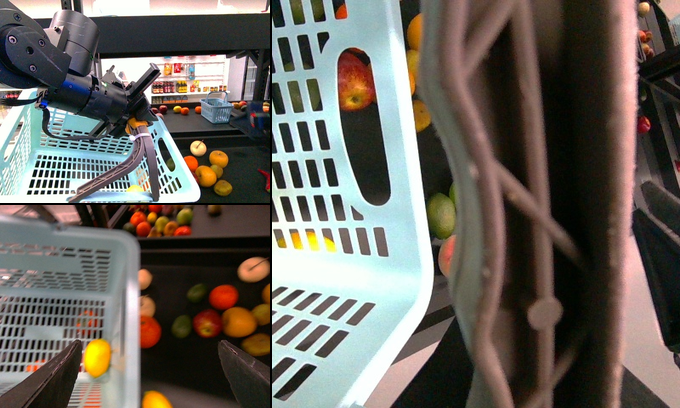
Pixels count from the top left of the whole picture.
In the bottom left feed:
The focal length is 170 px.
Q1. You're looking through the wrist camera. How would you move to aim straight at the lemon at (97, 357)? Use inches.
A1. Slide 3 in left and 7 in down.

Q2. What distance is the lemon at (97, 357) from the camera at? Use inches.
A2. I'd estimate 13 in.

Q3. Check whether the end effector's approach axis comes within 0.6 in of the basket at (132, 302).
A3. no

